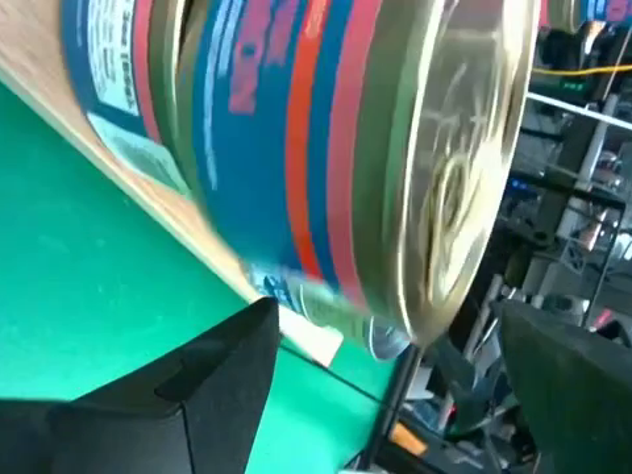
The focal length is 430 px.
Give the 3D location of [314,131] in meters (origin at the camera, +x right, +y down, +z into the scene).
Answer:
(0.000, -0.017, 0.069)

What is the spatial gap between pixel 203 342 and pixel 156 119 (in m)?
0.048

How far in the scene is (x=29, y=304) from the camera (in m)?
0.154

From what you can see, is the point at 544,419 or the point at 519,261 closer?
the point at 544,419

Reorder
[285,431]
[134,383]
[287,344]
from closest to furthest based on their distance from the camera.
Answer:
[134,383]
[287,344]
[285,431]

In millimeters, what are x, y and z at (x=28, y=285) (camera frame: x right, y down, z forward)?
(-99, 17, 151)

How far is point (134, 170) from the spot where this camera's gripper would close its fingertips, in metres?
0.078

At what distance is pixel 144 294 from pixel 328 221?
0.145m

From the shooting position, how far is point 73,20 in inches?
3.74

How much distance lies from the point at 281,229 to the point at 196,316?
163 millimetres

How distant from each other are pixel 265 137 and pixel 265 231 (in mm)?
19

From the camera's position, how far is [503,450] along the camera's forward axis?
1.180 feet

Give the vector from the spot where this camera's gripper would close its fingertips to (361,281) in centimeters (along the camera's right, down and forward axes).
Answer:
(-0.7, -1.2, -2.8)

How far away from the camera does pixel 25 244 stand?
0.477 ft

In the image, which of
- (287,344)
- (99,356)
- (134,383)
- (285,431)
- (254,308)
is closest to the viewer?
(134,383)

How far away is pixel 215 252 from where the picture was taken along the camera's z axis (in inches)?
6.44

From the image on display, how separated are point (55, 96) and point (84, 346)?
11.4 centimetres

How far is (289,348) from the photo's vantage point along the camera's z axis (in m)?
0.327

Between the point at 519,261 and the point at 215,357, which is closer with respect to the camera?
the point at 215,357

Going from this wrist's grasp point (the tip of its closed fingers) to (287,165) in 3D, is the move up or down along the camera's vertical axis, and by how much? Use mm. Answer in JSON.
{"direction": "up", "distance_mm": 32}

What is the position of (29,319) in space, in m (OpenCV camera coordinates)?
(-0.102, 0.029, 0.156)

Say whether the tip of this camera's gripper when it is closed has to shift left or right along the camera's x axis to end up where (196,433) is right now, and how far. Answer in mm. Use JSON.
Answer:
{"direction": "left", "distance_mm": 34}

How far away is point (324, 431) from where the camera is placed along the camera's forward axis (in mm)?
464

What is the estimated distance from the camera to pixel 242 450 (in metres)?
0.087

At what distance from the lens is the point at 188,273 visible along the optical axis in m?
0.213

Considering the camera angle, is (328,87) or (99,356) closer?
(328,87)
